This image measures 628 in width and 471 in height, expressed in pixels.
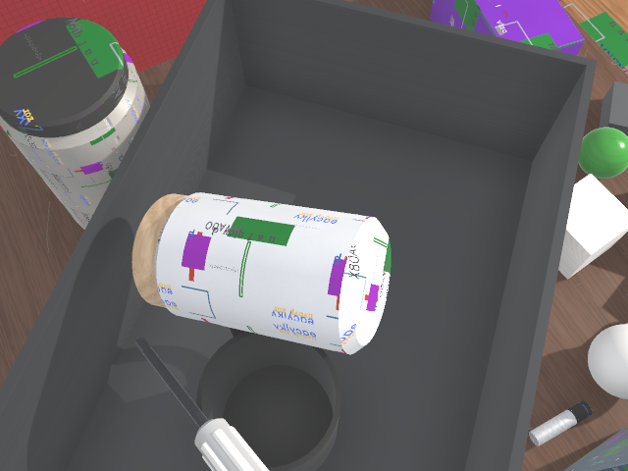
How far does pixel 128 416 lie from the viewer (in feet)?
1.43

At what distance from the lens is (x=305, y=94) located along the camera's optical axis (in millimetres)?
536

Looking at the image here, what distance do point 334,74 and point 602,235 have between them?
230 millimetres

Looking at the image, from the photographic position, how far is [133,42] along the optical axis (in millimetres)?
866

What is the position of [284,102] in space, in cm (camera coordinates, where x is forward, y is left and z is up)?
(54.4, 2.5, 11.3)

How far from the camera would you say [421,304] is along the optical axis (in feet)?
1.53

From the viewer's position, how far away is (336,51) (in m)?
0.48

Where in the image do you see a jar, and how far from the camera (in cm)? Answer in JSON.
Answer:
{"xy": [71, 106], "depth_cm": 36.2}

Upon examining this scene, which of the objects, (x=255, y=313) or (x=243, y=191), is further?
(x=243, y=191)

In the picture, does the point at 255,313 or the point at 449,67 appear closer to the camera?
the point at 255,313

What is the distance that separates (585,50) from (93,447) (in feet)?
1.68

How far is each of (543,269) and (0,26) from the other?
0.68m

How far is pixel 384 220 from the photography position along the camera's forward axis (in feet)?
1.63

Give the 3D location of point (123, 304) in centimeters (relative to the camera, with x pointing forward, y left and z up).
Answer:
(43.4, 12.9, -4.7)

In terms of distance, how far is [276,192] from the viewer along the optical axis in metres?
0.51

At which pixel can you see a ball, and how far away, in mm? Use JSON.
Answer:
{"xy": [604, 152], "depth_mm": 481}

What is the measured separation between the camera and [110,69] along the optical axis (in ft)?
1.22

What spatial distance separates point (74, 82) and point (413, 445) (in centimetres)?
31.1

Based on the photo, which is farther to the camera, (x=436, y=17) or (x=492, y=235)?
(x=436, y=17)
